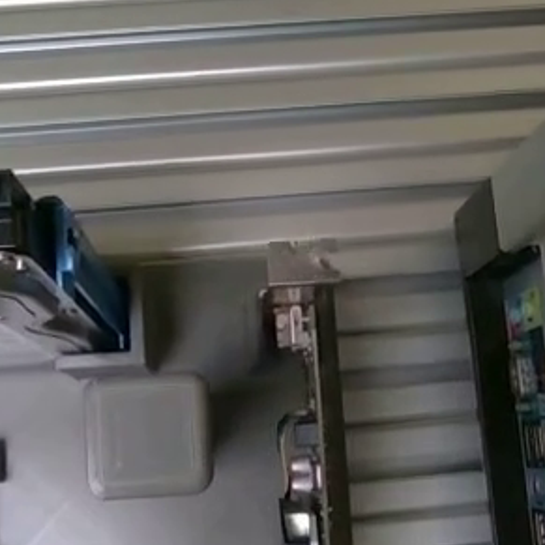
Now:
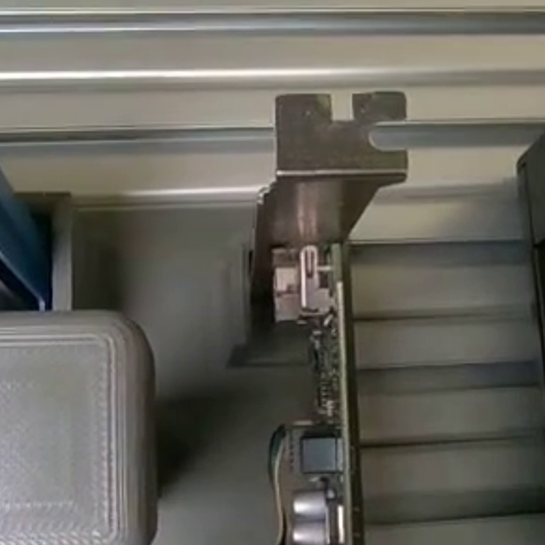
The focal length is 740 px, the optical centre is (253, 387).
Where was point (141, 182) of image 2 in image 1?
[182, 241]
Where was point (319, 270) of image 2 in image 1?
[302, 320]
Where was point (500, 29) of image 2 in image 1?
[444, 111]
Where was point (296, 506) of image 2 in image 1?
[293, 467]
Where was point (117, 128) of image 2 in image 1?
[163, 202]
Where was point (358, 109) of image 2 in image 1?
[311, 248]
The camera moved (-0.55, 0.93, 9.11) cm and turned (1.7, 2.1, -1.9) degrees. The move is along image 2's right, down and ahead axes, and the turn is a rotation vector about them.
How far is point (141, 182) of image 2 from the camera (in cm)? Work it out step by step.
In image 1: (182, 241)
Lens distortion: small
With the camera's turn undone = (182, 241) rotated by (-1.7, -2.1, 1.9) degrees = (160, 260)
Shift in y = 260 - 182 = 78 px
Pixels from centre = 260 - 387 = -127 px
Depth = (focal length * move down - pixels from centre * move ahead) / shift = (740 * 0.93 - (-127) * 9.11) / 78 = (688.2 - (-1156.97)) / 78 = 1845.17 / 78 = 23.7 cm
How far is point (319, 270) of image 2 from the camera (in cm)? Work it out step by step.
In image 1: (302, 320)
Lens distortion: small
With the camera's turn undone = (302, 320) rotated by (-1.7, -2.1, 1.9) degrees = (277, 343)
Shift in y = 343 - 270 = 73 px
Pixels from centre = 343 - 387 = -44 px
Depth = (focal length * move down - pixels from centre * move ahead) / shift = (740 * 0.93 - (-44) * 9.11) / 73 = (688.2 - (-400.84)) / 73 = 1089.04 / 73 = 14.9 cm
